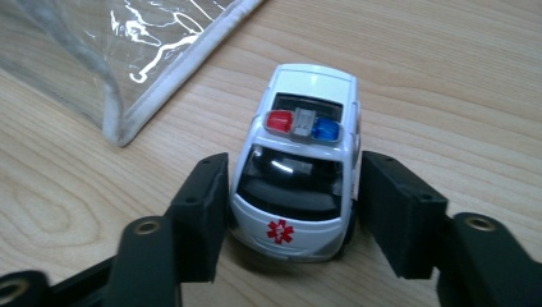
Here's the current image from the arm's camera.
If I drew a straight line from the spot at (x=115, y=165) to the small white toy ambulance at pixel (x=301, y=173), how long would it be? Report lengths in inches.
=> 3.5 in.
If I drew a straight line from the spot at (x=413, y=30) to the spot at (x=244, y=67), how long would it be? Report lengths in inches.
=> 4.1 in.
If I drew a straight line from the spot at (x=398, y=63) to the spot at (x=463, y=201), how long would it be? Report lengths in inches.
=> 3.1 in.
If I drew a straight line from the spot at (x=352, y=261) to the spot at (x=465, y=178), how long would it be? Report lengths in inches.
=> 2.4 in.
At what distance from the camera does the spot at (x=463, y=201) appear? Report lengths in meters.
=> 0.110 m.
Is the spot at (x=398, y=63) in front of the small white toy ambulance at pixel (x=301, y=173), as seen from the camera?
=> Nope.
